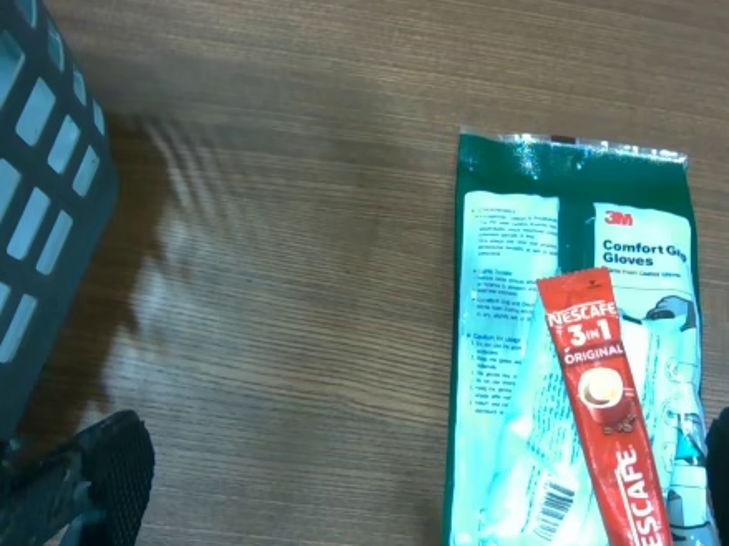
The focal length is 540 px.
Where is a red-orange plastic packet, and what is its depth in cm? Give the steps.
Pixel: (577, 292)
Endpoints: (576, 420), (639, 405)
Apparent span = sqrt((639 - 576)^2 + (420 - 405)^2) = 65 px
Real span ≈ 2.7 cm
Distance from the camera = focal length * real span / apparent span = 540 * 2.7 / 65 = 22.4 cm
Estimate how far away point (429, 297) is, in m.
0.284
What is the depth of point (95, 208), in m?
0.256
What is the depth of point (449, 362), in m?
0.275
